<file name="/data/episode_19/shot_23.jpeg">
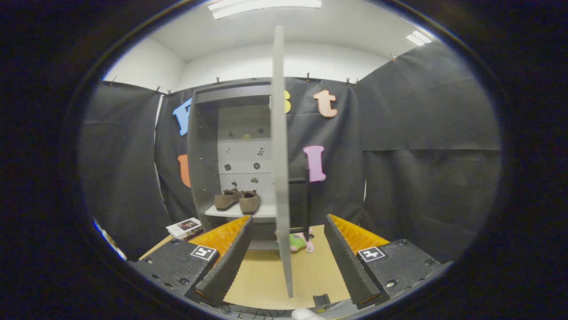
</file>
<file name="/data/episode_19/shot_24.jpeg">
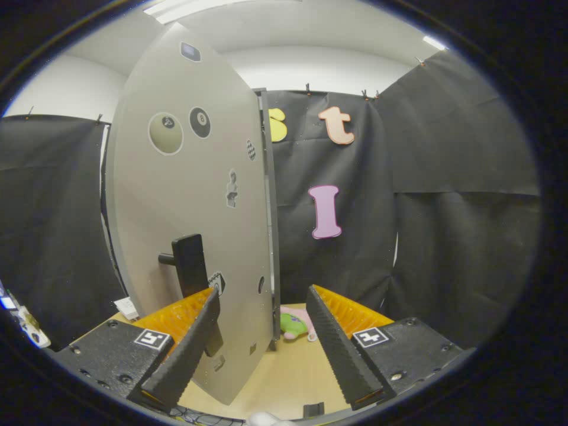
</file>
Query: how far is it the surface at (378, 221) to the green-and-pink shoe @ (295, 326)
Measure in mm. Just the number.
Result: 765
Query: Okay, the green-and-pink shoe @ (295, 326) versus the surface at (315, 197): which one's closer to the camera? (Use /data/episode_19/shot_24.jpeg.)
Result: green-and-pink shoe @ (295, 326)
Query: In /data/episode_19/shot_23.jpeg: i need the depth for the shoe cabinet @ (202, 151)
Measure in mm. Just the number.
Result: 614
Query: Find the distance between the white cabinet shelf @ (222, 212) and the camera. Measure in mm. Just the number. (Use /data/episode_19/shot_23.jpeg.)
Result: 565
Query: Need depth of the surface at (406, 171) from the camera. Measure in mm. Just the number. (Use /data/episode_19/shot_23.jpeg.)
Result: 661
